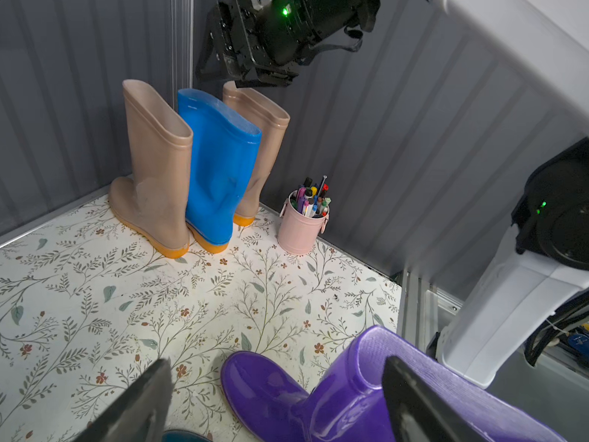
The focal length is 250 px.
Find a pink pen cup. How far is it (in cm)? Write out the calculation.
Position in the image: (299, 230)
Edges: (280, 213), (316, 237)
Span in the image = sqrt((316 - 280)**2 + (237 - 213)**2) = 43 px
True span ~ 9.7 cm
Depth = focal length * true span / span in the image = 250 * 9.7 / 43 = 56.4 cm
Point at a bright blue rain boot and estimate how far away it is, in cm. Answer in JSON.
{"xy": [226, 138], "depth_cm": 40.2}
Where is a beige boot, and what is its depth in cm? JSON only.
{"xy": [246, 101], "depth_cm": 48.2}
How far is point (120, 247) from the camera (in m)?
0.505
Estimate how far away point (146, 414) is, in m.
0.078
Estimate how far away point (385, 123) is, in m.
0.516
